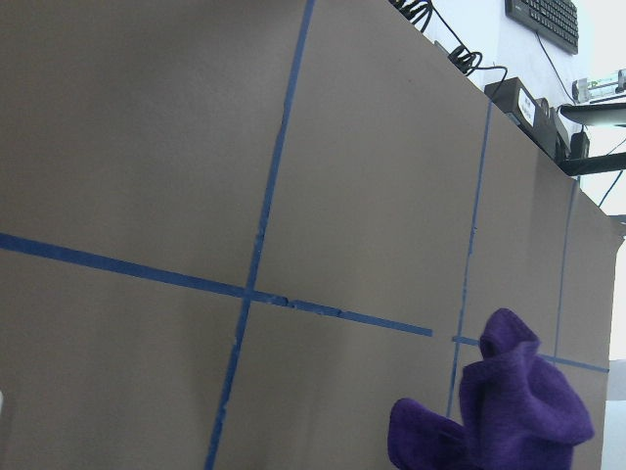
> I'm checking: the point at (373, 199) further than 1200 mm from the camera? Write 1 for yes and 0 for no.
0
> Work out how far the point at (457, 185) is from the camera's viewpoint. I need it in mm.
691 mm
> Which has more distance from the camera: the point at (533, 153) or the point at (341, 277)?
the point at (533, 153)
